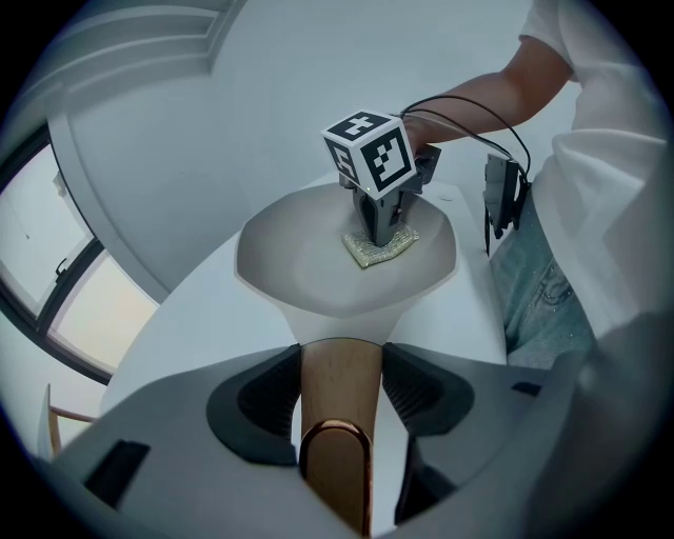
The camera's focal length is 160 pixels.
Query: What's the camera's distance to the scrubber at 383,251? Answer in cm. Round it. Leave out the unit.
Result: 26
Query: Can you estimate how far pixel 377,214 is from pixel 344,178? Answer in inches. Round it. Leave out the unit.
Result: 3
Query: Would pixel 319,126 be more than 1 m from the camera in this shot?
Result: No
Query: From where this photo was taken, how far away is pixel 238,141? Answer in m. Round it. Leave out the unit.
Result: 0.81
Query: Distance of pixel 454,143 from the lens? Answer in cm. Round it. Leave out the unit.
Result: 46
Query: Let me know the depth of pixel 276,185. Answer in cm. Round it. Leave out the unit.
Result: 98
